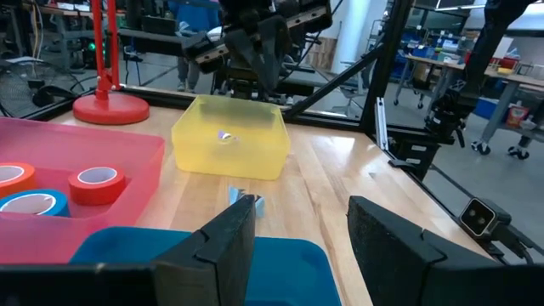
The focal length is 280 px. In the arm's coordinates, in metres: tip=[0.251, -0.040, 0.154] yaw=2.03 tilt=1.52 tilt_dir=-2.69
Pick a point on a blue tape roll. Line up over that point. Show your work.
Blue tape roll: pixel (44, 202)
Where the gripper would land: below the picture
Offset right in the picture ~ -0.243 m
Offset up in the picture ~ 0.159 m
Picture right, in the arm's axes = (cos(yaw), sin(yaw)) = (cos(2.03), sin(2.03)) = (-0.443, 0.896)
Picture up, in the arm's axes = (-sin(yaw), cos(yaw)) = (-0.896, -0.443)
Move = offset right * picture right + offset up * picture up = -0.243 * (-0.443, 0.896) + 0.159 * (-0.896, -0.443) = (-0.035, -0.288) m
New position = tip + move = (0.251, -0.040) + (-0.035, -0.288) = (0.216, -0.328) m
Distance to move = sqrt((-0.035)**2 + (-0.288)**2) = 0.290 m
Lined up before moving (within 0.02 m)? 0.290 >= 0.02, so no
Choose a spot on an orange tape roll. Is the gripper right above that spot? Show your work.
Orange tape roll: pixel (97, 183)
Where the gripper would land: below the picture
Offset right in the picture ~ -0.208 m
Offset up in the picture ~ 0.199 m
Picture right, in the arm's axes = (cos(yaw), sin(yaw)) = (cos(2.03), sin(2.03)) = (-0.443, 0.896)
Picture up, in the arm's axes = (-sin(yaw), cos(yaw)) = (-0.896, -0.443)
Move = offset right * picture right + offset up * picture up = -0.208 * (-0.443, 0.896) + 0.199 * (-0.896, -0.443) = (-0.086, -0.275) m
New position = tip + move = (0.251, -0.040) + (-0.086, -0.275) = (0.165, -0.315) m
Distance to move = sqrt((-0.086)**2 + (-0.275)**2) = 0.288 m
Lined up (within 0.02 m)? 0.288 >= 0.02, so no
